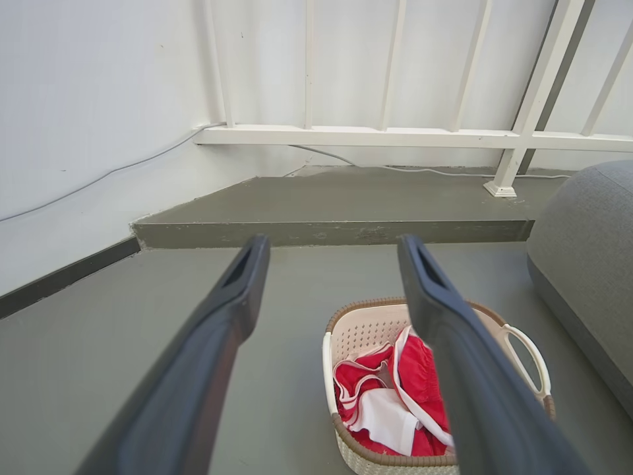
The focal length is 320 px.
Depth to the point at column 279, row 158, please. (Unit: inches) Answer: From the viewpoint of this photo, the point at column 279, row 158 is 40.9 in away.
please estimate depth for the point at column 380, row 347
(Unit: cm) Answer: The camera is separated from the point at column 380, row 347 by 56.2 cm.
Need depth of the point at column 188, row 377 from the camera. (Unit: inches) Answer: The distance between the lens and the point at column 188, row 377 is 2.5 in.
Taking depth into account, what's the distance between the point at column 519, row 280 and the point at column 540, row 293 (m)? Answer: The point at column 540, row 293 lies at a distance from the point at column 519, row 280 of about 0.080 m.
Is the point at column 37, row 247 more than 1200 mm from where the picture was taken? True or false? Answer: false
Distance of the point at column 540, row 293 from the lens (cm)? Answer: Along the camera's viewing axis, the point at column 540, row 293 is 68.5 cm out.
